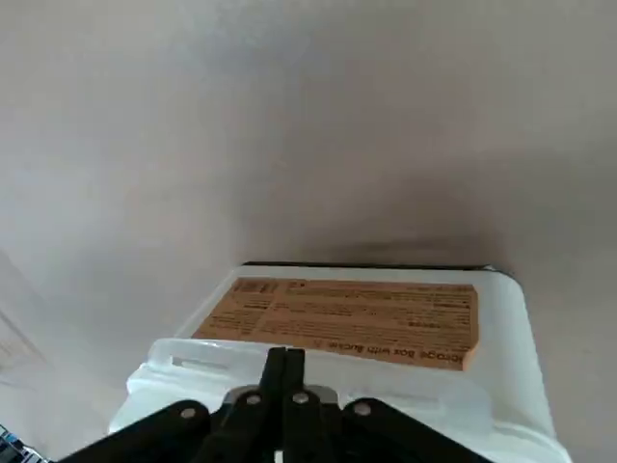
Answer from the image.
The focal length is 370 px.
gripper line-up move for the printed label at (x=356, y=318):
right 0.033m, up 0.004m
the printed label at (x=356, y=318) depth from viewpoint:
0.199m
